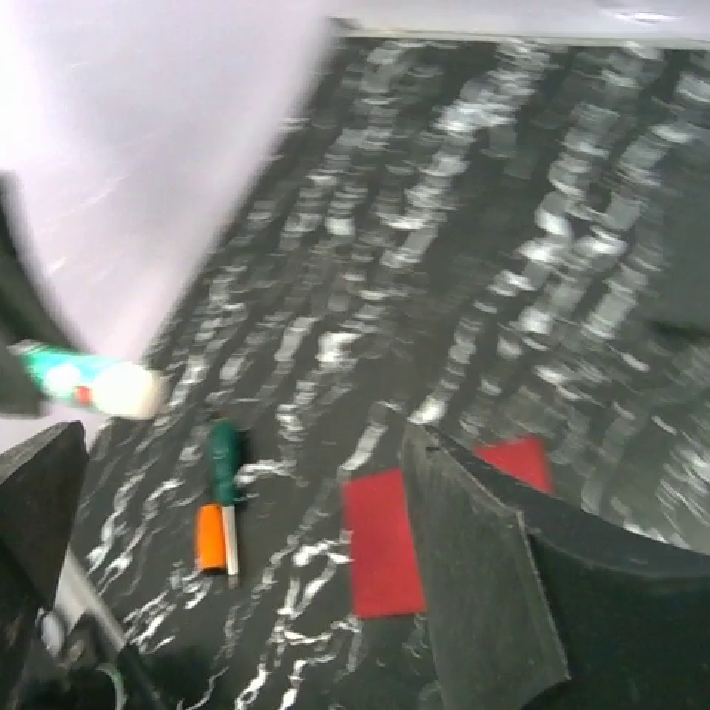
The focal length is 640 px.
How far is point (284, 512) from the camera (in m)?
0.580
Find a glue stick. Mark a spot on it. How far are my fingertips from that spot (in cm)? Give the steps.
Where the fingertips would meet: pixel (239, 437), depth: about 14.9 cm
Glue stick: pixel (99, 383), depth: about 22.7 cm
Forward = object depth - fingertip depth = 22.7 - 14.9 = 7.8 cm
Right of the fingertips: about -5.3 cm
Down from the fingertips: about -1.0 cm
Straight-line distance = sqrt(forward^2 + right^2 + down^2) = sqrt(7.8^2 + (-5.3)^2 + (-1.0)^2) = 9.5 cm
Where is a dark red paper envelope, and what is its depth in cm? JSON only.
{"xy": [388, 592], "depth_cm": 49.0}
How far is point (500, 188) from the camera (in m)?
0.566
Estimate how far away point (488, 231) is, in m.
0.557
